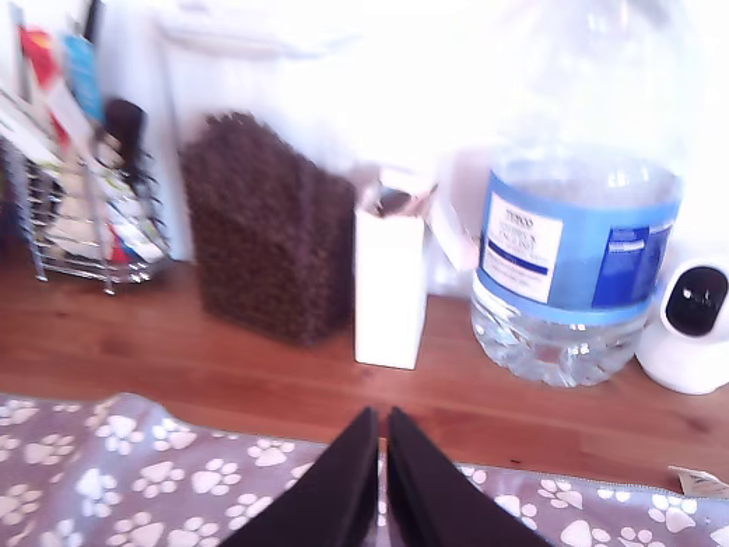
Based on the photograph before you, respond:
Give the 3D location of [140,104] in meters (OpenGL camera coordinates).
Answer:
(-0.218, 0.165, -0.630)

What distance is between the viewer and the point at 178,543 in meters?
0.39

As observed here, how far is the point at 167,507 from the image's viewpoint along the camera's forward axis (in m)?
0.42

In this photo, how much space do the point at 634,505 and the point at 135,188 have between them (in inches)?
20.26

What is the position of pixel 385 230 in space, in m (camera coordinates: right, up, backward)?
(0.017, 0.034, -0.500)

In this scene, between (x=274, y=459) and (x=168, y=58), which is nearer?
(x=274, y=459)

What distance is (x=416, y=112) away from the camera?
0.57 metres

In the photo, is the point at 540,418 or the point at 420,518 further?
the point at 540,418

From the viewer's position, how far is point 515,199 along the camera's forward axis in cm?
49.0

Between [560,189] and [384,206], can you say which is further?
[384,206]

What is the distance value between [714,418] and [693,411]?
0.02 m

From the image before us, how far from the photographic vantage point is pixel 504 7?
1.688 ft

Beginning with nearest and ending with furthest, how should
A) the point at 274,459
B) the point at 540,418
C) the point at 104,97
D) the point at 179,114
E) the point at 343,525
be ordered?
1. the point at 343,525
2. the point at 274,459
3. the point at 540,418
4. the point at 104,97
5. the point at 179,114

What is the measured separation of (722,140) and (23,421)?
0.61 metres

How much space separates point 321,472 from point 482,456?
400mm

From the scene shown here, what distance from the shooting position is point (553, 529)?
1.344 ft

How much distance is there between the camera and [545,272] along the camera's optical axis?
0.49m

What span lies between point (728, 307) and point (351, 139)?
354 millimetres

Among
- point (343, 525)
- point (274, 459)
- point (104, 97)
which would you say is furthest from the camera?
point (104, 97)

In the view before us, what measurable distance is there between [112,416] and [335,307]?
8.62 inches

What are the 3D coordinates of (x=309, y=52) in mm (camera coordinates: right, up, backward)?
(-45, 183, -533)

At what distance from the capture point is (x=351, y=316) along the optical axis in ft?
2.09

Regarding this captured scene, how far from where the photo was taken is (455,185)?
0.60 metres
